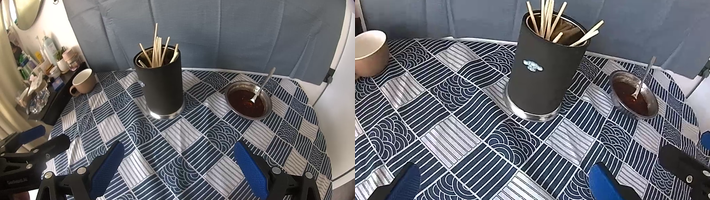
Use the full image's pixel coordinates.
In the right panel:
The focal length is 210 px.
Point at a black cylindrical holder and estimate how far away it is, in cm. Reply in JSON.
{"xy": [543, 72], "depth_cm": 29.9}
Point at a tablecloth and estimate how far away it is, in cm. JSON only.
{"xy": [470, 156], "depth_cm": 31.7}
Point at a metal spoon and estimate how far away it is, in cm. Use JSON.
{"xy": [642, 80], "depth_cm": 44.7}
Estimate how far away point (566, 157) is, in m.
0.340
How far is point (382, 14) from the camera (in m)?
0.414
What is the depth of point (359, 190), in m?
0.245
